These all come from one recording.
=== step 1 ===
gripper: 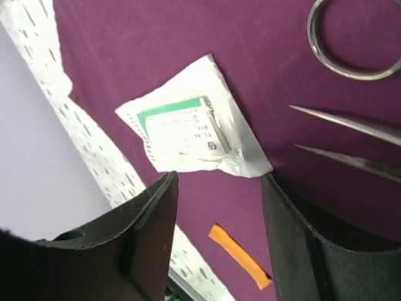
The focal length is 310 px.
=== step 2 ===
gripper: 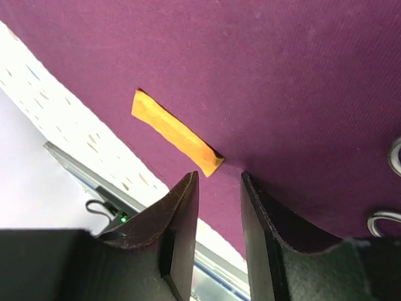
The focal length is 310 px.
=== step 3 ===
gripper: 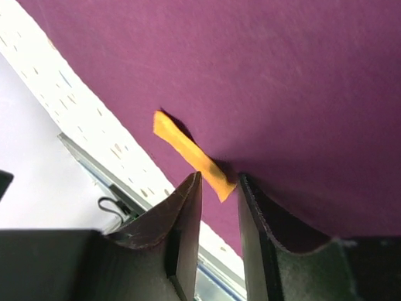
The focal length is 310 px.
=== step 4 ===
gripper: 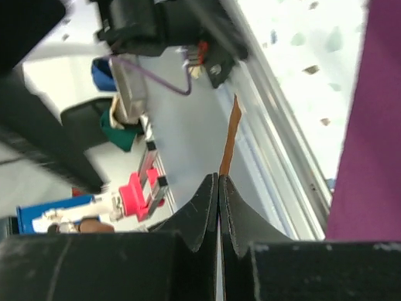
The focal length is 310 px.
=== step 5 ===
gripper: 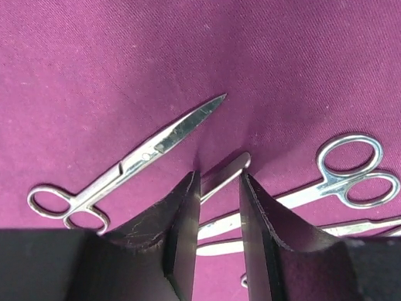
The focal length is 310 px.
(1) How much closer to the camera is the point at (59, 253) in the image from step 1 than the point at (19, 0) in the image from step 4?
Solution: 8.3 cm
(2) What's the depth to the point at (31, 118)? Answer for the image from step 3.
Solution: 58.4 cm
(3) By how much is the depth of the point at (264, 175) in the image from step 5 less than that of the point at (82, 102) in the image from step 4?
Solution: 230.0 cm
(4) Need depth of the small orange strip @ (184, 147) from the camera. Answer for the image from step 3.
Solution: 15.8 cm
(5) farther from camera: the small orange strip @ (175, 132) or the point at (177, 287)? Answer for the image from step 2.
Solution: the small orange strip @ (175, 132)
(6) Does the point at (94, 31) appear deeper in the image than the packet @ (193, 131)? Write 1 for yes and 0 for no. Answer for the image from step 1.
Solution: 1
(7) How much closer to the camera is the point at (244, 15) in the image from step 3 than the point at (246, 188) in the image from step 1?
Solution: 8.8 cm
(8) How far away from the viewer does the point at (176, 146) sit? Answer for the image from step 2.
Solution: 17.3 cm
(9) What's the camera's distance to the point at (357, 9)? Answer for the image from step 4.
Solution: 22.4 cm
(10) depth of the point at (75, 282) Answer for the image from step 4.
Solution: 3.2 cm
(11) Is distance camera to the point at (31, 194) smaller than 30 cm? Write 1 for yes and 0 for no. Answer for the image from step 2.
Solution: 0
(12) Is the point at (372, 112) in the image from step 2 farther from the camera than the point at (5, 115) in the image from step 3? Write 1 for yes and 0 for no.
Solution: 0
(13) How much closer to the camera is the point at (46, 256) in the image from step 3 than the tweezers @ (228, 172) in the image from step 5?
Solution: 11.2 cm
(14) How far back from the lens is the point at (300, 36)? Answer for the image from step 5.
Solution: 10.0 cm
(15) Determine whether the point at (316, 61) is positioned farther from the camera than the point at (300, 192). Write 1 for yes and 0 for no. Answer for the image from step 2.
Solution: 0
